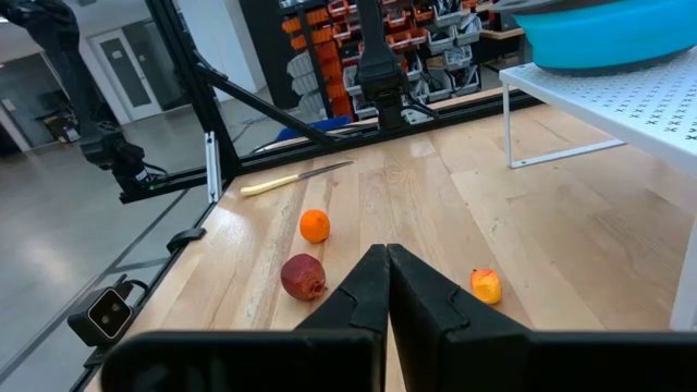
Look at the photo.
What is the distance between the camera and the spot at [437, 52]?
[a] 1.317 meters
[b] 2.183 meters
[b]
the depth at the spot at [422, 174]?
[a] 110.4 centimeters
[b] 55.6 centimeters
[b]
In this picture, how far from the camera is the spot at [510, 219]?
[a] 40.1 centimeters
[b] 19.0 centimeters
[a]
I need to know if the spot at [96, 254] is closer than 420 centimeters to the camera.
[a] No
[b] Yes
[b]
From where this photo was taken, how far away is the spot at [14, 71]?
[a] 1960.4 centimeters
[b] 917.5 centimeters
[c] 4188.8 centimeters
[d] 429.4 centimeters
[d]
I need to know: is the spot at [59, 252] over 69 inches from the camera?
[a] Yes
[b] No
[a]
